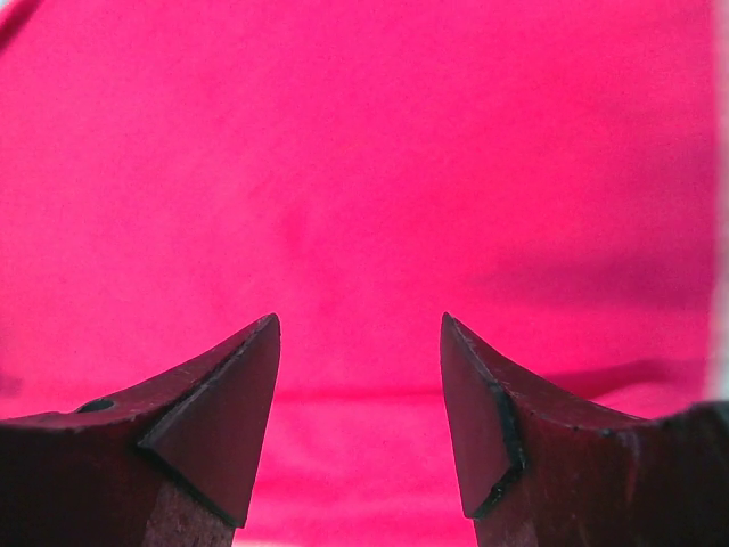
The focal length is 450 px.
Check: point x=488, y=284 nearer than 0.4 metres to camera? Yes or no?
Yes
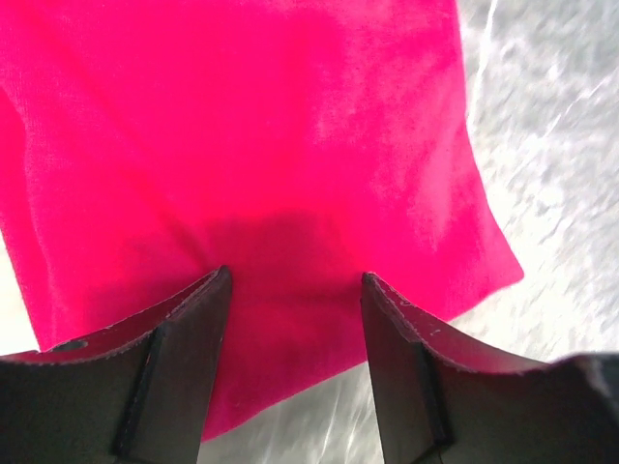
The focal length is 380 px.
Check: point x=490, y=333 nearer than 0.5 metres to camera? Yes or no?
Yes
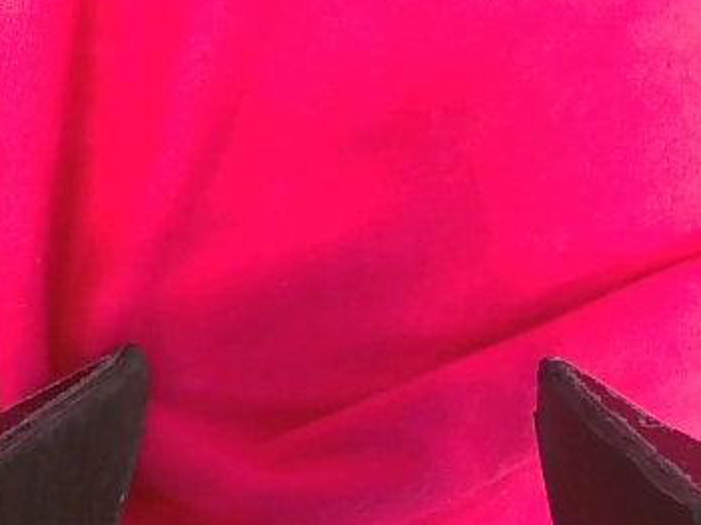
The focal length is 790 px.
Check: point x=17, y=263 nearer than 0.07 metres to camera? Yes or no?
No
